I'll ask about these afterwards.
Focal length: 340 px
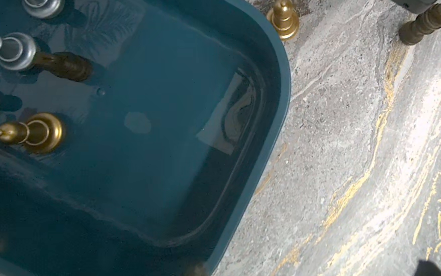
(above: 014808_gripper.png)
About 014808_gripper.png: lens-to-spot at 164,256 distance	24 cm
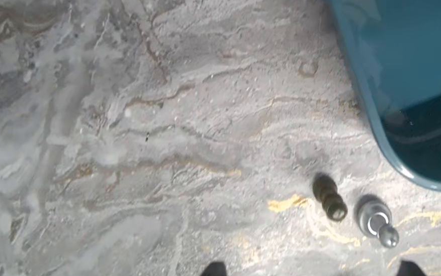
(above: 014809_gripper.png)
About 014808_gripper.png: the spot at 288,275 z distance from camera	24 cm
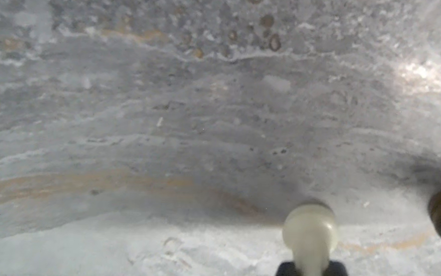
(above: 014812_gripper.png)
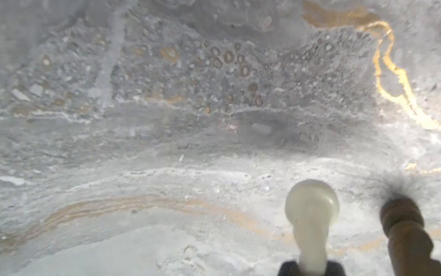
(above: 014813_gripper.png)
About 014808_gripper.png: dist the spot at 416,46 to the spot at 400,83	3 cm
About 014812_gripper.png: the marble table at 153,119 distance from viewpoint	10 cm
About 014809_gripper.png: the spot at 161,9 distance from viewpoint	23 cm
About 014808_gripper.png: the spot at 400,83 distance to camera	23 cm
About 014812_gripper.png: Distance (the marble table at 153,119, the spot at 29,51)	3 cm
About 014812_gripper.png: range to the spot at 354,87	8 cm
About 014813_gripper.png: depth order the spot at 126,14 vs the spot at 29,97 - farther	the spot at 29,97
